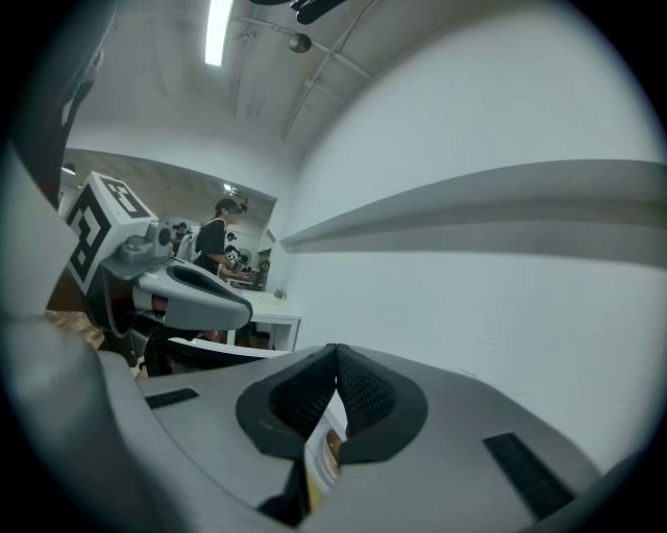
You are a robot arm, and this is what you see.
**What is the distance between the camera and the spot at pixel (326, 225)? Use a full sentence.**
Measured from the camera, the spot at pixel (326, 225) is 1.009 m away.

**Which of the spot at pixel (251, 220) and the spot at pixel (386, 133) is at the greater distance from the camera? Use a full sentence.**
Comparing the spot at pixel (251, 220) with the spot at pixel (386, 133), the object at greater depth is the spot at pixel (251, 220).

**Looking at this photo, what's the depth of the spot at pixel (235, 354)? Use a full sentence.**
From the viewpoint of this photo, the spot at pixel (235, 354) is 0.255 m away.

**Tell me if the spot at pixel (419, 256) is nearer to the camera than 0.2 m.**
no

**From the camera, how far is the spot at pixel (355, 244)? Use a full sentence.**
From the lens, the spot at pixel (355, 244) is about 0.878 m away.

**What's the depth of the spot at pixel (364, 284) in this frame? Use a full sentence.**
The spot at pixel (364, 284) sits 0.756 m from the camera.

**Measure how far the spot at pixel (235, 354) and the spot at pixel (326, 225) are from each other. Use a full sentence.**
Measured in 3D, the distance from the spot at pixel (235, 354) to the spot at pixel (326, 225) is 0.885 m.

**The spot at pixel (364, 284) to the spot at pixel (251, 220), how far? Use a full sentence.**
From the spot at pixel (364, 284) to the spot at pixel (251, 220) it is 3.857 m.

